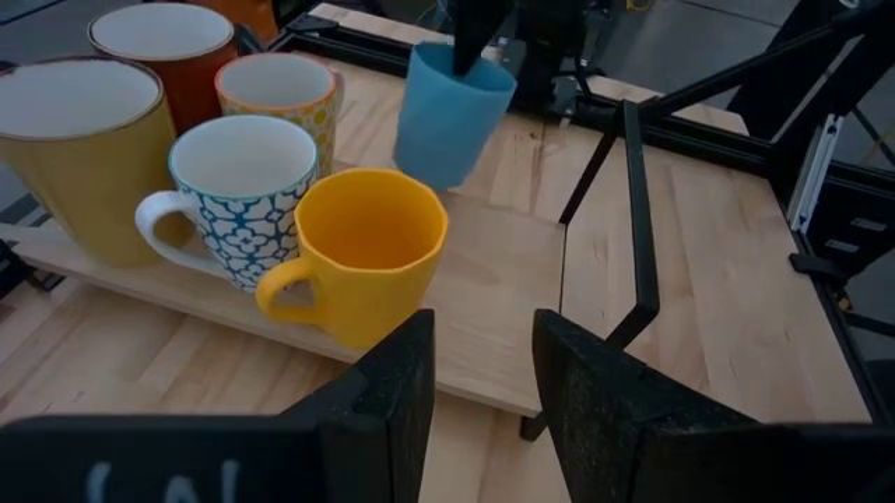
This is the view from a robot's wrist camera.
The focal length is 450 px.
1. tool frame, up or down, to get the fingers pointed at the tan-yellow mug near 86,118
up
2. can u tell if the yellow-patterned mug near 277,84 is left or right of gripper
left
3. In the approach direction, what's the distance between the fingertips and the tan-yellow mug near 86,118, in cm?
about 17.2 centimeters
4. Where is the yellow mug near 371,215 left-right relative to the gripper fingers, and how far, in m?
left: 0.064 meters
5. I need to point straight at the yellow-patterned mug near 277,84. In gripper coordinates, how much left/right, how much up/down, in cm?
left: 13.9 centimeters, then up: 6.1 centimeters
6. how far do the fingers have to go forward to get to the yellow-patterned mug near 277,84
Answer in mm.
about 260 millimeters
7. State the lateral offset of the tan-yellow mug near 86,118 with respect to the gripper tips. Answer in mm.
left: 221 millimeters
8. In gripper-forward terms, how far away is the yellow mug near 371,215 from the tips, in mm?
about 196 millimeters
